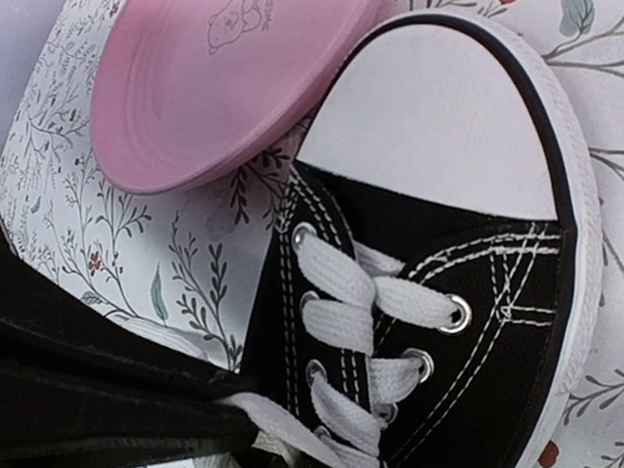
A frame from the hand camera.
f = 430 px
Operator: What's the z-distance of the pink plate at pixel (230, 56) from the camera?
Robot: It's roughly 19.0 cm from the lens.
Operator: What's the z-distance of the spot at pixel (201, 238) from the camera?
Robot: It's roughly 18.3 cm from the lens.
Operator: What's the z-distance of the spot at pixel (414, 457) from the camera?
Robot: It's roughly 9.0 cm from the lens.
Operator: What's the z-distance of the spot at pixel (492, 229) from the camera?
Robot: It's roughly 8.1 cm from the lens.
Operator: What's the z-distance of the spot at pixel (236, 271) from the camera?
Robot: It's roughly 16.7 cm from the lens.
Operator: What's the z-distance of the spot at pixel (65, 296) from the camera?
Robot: It's roughly 7.5 cm from the lens.
